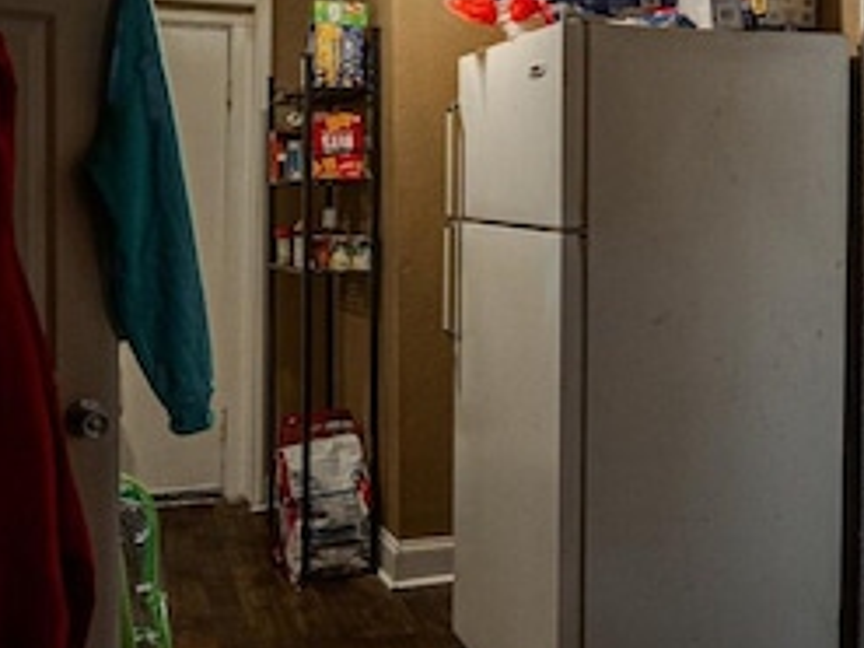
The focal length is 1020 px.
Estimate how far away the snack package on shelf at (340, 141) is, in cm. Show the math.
Endpoints: (340, 109), (340, 182)
Physical size ≈ 25.3 cm
Size in the image = 182 − 109 = 73 px
Depth = focal length × physical size ÷ size in the image = 1020 × 25.3 ÷ 73 = 353.5 cm
